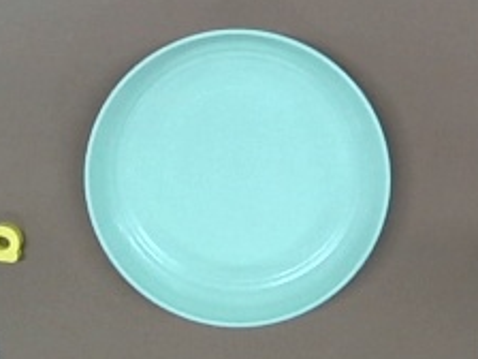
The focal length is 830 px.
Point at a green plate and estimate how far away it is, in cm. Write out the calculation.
Position in the image: (240, 178)
Edge pixels: (84, 179), (391, 179)
Size in pixels = 391 - 84 = 307 px
Actual size ≈ 20.0 cm
Distance = focal length · actual size / size in pixels = 830 · 20.0 / 307 = 54.1 cm
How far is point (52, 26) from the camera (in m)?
0.551
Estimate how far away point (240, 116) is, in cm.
55.2
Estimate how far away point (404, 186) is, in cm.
56.1
